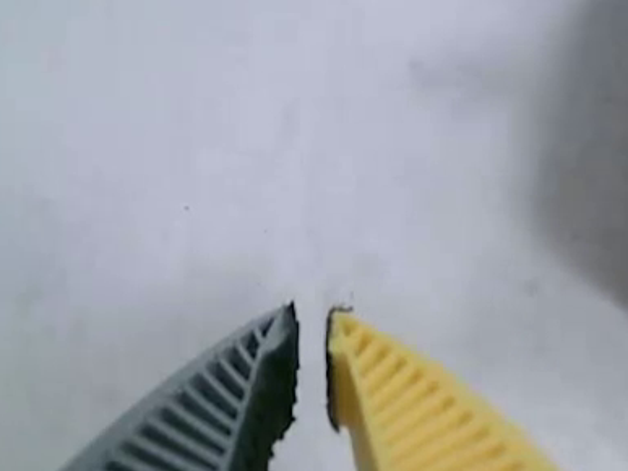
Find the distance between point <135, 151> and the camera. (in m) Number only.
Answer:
0.230
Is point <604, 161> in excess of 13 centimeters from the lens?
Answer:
Yes.
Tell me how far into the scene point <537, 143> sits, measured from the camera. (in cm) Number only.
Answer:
21.9
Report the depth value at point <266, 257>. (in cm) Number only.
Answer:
20.7
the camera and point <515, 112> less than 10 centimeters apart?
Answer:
No.
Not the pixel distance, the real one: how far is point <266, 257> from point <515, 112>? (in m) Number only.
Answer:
0.091
